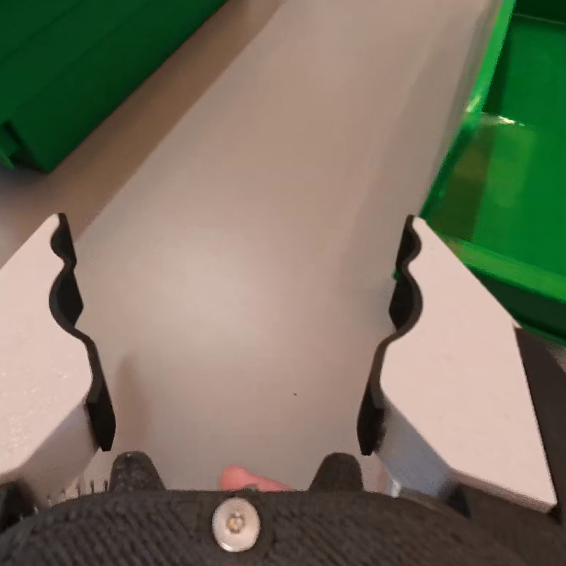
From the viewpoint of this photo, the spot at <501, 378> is 3.2 in away.
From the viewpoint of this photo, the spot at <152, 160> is 9.6 in away.
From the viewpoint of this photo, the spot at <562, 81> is 11.4 in away.
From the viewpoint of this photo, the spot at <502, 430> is 2.8 in away.
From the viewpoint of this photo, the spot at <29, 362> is 2.8 in away.
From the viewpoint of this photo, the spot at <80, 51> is 8.0 in away.
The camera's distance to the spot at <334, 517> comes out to 2.2 in.
